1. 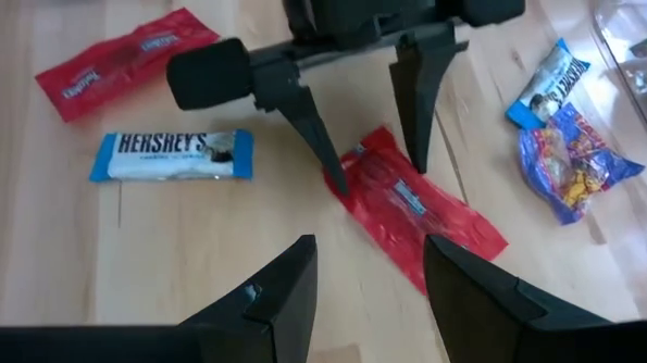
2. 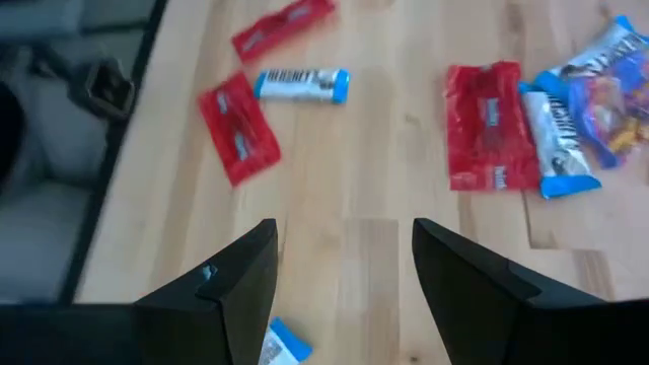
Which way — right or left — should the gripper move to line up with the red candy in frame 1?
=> Left
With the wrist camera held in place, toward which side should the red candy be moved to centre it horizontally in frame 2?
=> Left
